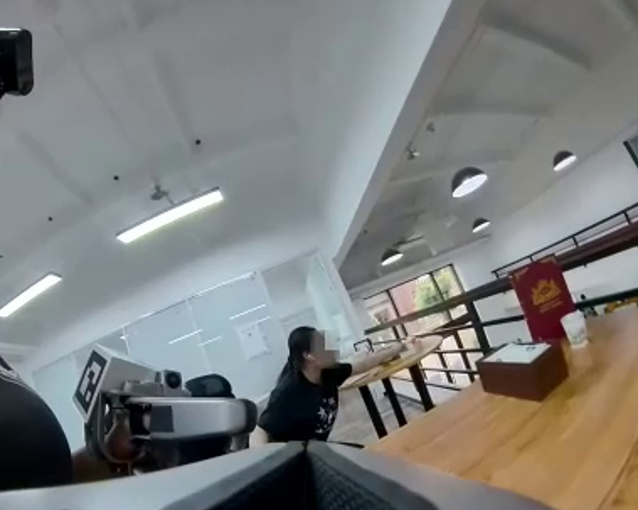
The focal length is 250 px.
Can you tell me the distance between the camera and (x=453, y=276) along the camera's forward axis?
22.188ft

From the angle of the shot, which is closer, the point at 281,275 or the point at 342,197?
the point at 342,197

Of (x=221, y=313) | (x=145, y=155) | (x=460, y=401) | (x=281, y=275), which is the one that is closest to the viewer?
(x=460, y=401)

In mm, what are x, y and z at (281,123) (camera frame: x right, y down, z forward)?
(-446, -1680, 3178)

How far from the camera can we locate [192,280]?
3.51m

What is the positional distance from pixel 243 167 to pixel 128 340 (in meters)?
2.99

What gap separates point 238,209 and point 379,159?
2472 millimetres

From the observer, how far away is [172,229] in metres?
3.44

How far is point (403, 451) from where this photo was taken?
474 millimetres

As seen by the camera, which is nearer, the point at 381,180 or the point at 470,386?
the point at 470,386

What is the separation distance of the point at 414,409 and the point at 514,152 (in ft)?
20.76

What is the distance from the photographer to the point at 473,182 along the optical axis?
319.6 cm

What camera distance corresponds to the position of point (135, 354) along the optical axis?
9.680ft

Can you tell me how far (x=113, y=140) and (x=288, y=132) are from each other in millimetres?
2074

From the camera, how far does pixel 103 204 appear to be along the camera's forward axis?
276.8 cm

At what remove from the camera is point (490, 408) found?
19.49 inches

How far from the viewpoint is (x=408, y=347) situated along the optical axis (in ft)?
5.31

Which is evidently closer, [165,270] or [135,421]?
[135,421]

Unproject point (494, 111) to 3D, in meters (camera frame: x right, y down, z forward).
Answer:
(3.100, -2.714, 4.031)

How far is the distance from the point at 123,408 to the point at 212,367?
345.5 cm

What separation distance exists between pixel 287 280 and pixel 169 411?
377.3cm

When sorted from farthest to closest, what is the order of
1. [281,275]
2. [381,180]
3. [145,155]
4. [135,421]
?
[281,275] → [145,155] → [381,180] → [135,421]

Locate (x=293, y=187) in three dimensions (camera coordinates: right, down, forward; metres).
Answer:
(-0.393, -1.082, 4.119)
